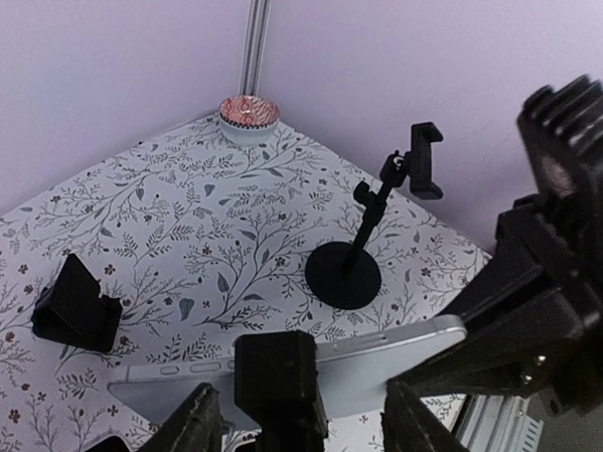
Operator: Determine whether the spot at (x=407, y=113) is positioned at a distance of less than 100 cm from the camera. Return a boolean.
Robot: True
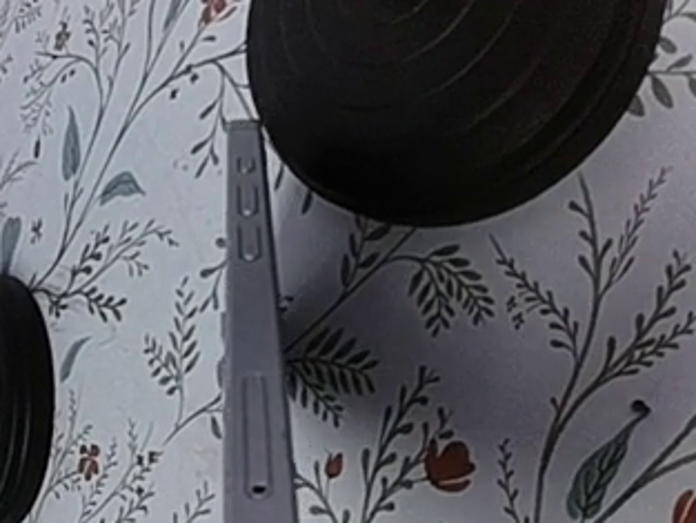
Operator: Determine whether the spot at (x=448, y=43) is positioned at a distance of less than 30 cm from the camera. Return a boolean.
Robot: True
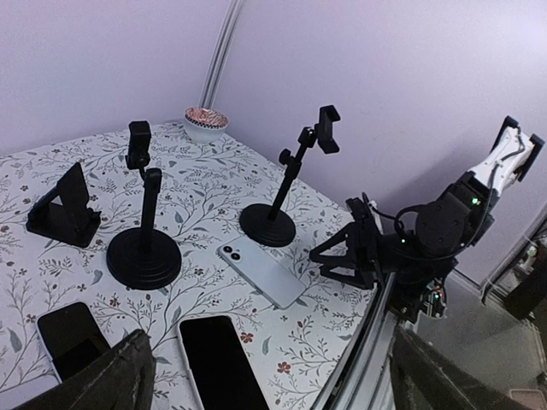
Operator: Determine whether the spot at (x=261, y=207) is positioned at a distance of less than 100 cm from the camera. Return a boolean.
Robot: True
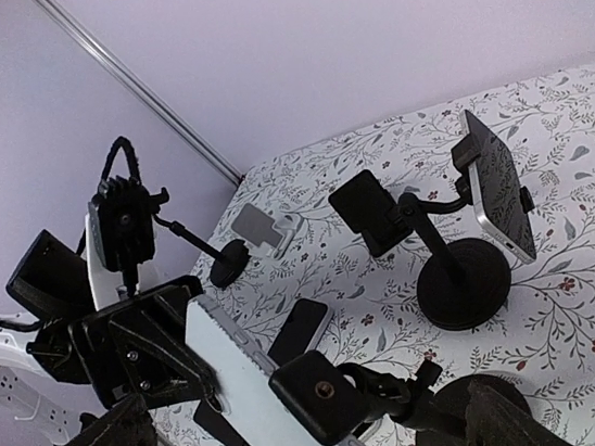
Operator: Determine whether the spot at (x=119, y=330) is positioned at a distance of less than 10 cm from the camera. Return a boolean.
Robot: False
